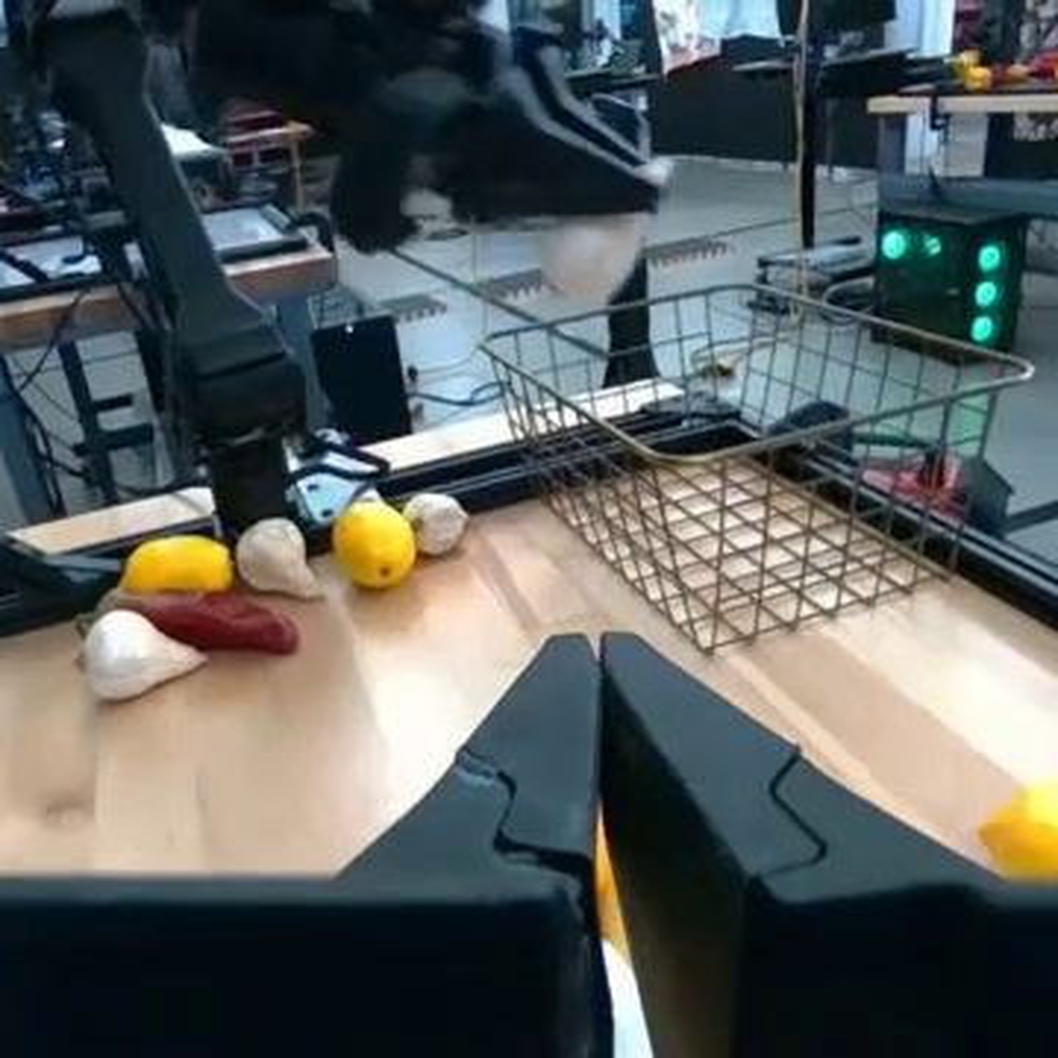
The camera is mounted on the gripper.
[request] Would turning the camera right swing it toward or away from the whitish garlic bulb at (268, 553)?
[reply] away from
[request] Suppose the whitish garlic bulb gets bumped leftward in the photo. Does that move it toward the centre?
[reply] no
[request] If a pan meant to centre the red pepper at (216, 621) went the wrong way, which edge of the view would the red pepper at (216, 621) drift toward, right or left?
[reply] left
